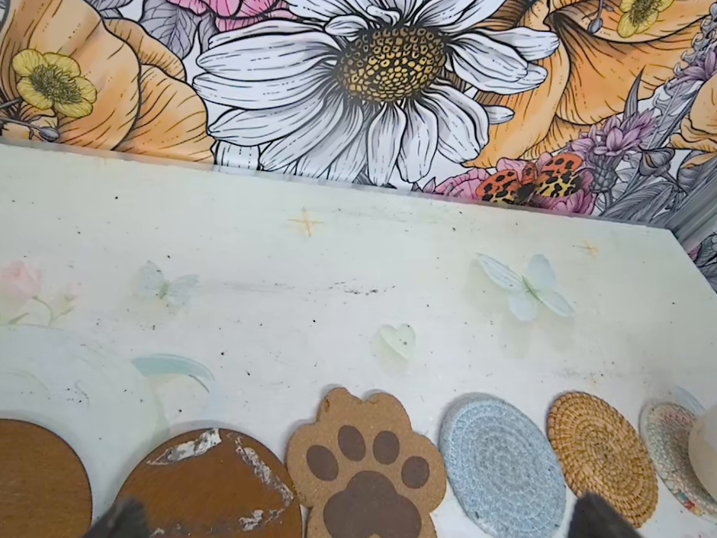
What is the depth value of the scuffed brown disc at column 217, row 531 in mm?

304 millimeters, roughly.

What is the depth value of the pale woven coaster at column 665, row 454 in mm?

484 millimeters, roughly.

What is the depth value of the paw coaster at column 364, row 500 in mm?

351 millimeters, roughly.

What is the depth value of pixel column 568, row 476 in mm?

428 millimeters, roughly.

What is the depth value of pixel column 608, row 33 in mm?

498 millimeters, roughly.

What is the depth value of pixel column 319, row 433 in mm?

367 millimeters, roughly.

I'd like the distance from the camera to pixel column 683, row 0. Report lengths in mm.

Close to 487 millimeters.

